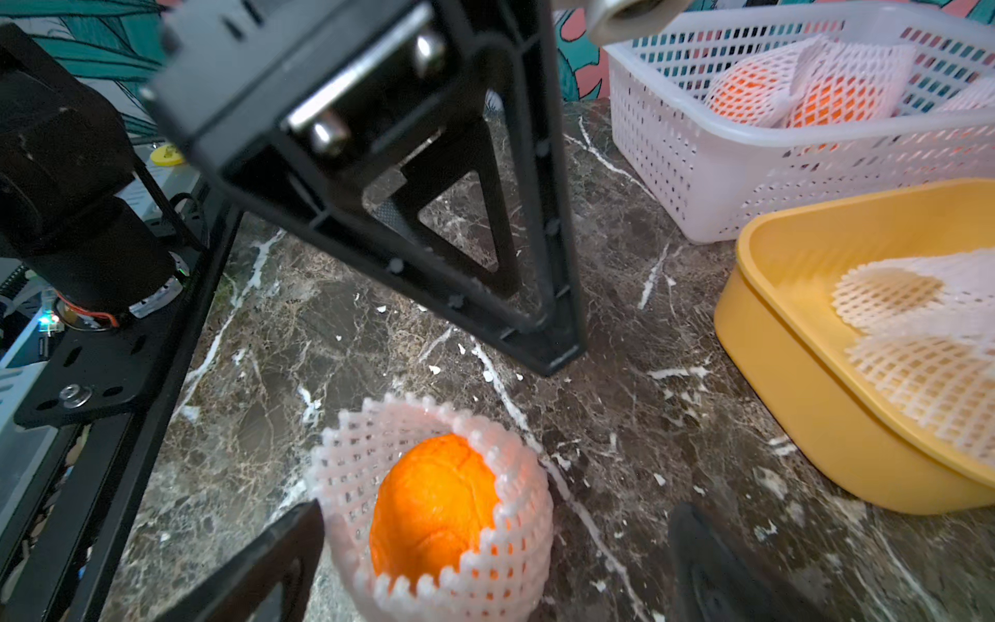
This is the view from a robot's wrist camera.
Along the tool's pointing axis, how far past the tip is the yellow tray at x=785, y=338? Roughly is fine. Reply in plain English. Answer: Moving straight along its axis, the tool tip reaches the level of the yellow tray at x=785, y=338 after 9 centimetres.
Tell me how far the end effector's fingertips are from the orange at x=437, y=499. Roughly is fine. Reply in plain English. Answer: The distance from the fingertips to the orange at x=437, y=499 is 3 centimetres.
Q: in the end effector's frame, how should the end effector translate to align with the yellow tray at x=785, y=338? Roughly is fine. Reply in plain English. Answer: The gripper is lined up with the yellow tray at x=785, y=338 once it moves 15 centimetres right and 0 centimetres up.
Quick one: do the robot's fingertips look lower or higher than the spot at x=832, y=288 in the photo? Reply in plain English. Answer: In the photo, the robot's fingertips appear lower than the spot at x=832, y=288.
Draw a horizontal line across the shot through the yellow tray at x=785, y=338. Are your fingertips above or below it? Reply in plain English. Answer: The fingertips appear below the yellow tray at x=785, y=338 in the shot.
